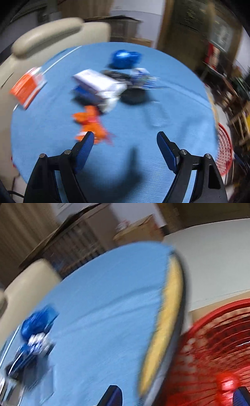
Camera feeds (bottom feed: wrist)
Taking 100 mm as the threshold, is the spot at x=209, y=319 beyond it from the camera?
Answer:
yes
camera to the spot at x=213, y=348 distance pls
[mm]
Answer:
277
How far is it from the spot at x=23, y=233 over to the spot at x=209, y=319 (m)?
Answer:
3.691
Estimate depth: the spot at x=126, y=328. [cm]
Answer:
28.0
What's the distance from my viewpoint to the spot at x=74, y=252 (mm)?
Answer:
2322
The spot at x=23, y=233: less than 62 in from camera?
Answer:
no
